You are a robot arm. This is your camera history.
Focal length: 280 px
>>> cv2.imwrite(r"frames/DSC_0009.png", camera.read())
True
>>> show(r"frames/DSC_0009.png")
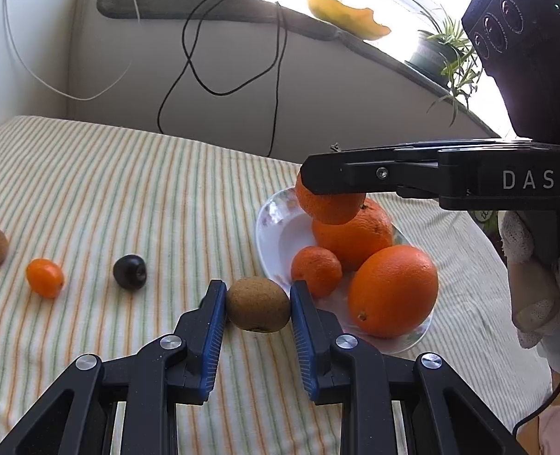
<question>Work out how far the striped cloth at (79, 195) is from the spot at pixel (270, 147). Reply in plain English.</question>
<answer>About 42.1 cm.</answer>
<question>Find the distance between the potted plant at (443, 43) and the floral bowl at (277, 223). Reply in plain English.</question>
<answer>Around 53.8 cm.</answer>
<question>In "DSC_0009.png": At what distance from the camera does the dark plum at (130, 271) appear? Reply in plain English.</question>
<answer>It's roughly 16.5 cm from the lens.</answer>
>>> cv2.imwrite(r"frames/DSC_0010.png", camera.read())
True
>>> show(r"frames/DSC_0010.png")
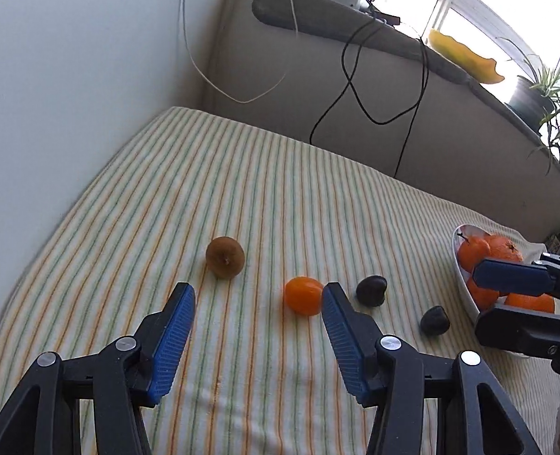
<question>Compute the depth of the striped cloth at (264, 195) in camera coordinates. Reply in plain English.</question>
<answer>Somewhere near 25.4 cm.</answer>
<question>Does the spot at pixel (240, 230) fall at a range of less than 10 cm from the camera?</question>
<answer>No</answer>
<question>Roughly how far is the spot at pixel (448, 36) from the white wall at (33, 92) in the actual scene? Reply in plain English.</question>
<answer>roughly 66.7 cm</answer>
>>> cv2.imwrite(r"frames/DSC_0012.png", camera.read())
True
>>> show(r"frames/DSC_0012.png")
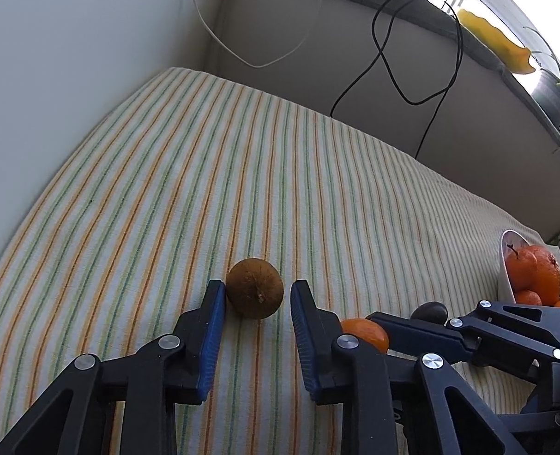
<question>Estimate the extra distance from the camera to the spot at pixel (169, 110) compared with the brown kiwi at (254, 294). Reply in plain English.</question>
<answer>7.7 cm.</answer>
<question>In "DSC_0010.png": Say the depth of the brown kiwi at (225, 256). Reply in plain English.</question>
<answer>Its depth is about 17.6 cm.</answer>
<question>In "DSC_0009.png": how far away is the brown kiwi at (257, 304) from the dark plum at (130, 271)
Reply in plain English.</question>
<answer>I get 10.5 cm.</answer>
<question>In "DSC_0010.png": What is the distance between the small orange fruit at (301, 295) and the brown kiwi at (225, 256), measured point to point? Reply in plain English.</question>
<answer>5.4 cm or so.</answer>
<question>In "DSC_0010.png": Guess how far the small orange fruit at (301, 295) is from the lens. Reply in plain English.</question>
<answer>Estimated at 17.5 cm.</answer>
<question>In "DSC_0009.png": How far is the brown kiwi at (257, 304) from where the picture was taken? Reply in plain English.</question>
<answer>About 10.8 cm from the camera.</answer>
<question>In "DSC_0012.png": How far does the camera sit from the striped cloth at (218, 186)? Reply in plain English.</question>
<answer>It's about 16.5 cm away.</answer>
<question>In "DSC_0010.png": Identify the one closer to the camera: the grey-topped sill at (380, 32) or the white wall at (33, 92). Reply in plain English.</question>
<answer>The white wall, it seems.</answer>
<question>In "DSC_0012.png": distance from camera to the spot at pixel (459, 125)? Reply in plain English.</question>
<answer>The depth is 44.1 cm.</answer>
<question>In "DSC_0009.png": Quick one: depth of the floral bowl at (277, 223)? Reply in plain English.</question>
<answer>Approximately 24.0 cm.</answer>
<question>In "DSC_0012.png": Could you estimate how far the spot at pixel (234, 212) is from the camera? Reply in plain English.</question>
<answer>Around 15.8 cm.</answer>
